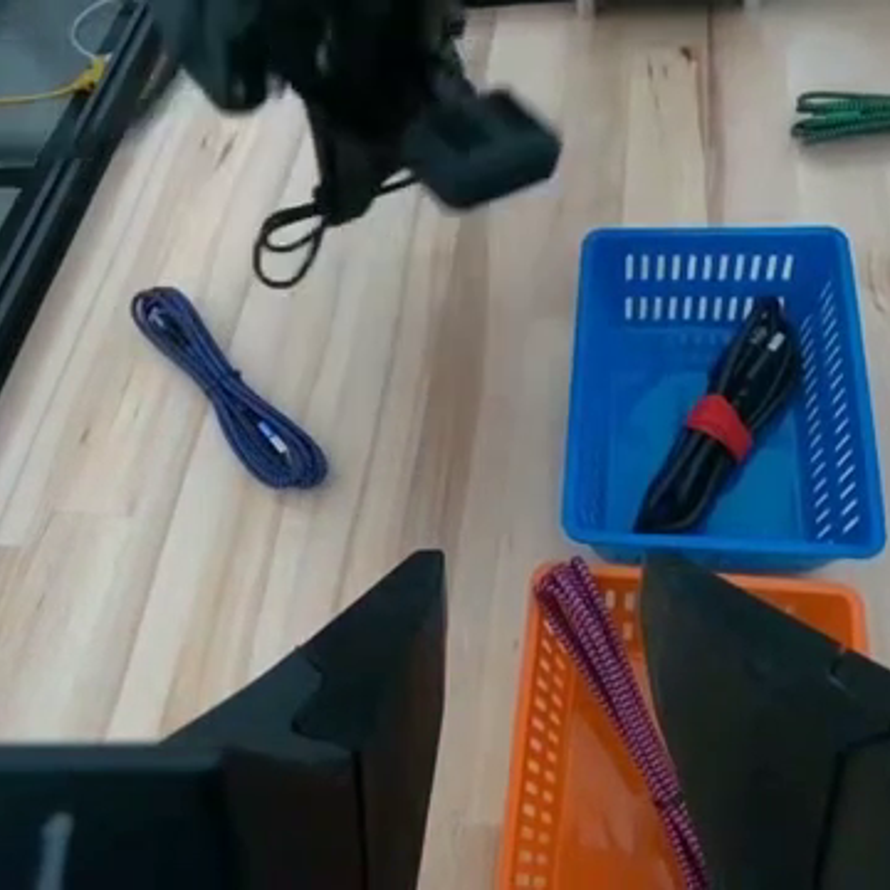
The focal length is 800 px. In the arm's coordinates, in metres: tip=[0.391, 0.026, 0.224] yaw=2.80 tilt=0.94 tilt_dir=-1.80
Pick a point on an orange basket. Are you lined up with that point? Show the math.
Orange basket: pixel (582, 829)
Spot straight below the gripper: (598, 835)
Error right in the image ≈ -0.006 m
Error up in the image ≈ 0.002 m
Image right, in the arm's axes = (cos(yaw), sin(yaw)) = (cos(2.80), sin(2.80)) = (-0.942, 0.335)
Image up, in the arm's axes = (-sin(yaw), cos(yaw)) = (-0.335, -0.942)
Move = error right × image right + error up × image up = -0.006 × (-0.942, 0.335) + 0.002 × (-0.335, -0.942) = (0.005, -0.004) m
Goal = tip + move = (0.391, 0.026) + (0.005, -0.004) = (0.396, 0.022) m
Length of the move = √(0.005² + (-0.004)²) = 0.006 m
Lined up (within 0.02 m)? 0.006 < 0.02, so yes
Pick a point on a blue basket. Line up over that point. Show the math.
Blue basket: pixel (676, 283)
Spot straight below the gripper: (598, 835)
Error right in the image ≈ 0.056 m
Error up in the image ≈ 0.232 m
Image right, in the arm's axes = (cos(yaw), sin(yaw)) = (cos(2.80), sin(2.80)) = (-0.942, 0.335)
Image up, in the arm's axes = (-sin(yaw), cos(yaw)) = (-0.335, -0.942)
Move = error right × image right + error up × image up = 0.056 × (-0.942, 0.335) + 0.232 × (-0.335, -0.942) = (-0.130, -0.200) m
Goal = tip + move = (0.391, 0.026) + (-0.130, -0.200) = (0.261, -0.174) m
Length of the move = √((-0.130)² + (-0.200)²) = 0.239 m
Lined up to begin with (within 0.02 m)? 0.239 ≥ 0.02, so no
